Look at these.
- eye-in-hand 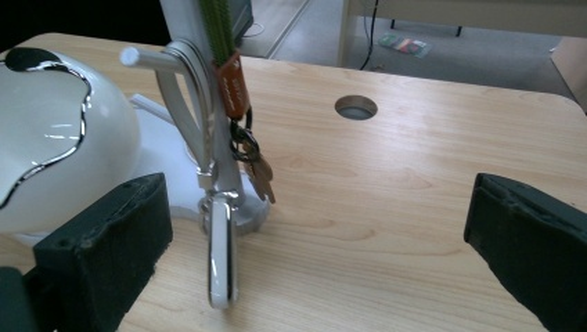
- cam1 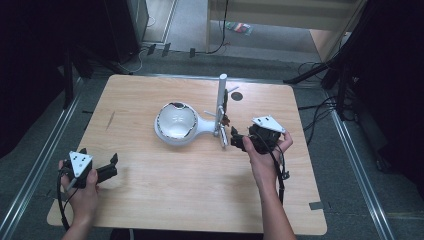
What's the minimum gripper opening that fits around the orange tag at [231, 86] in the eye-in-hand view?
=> 1.4 cm.
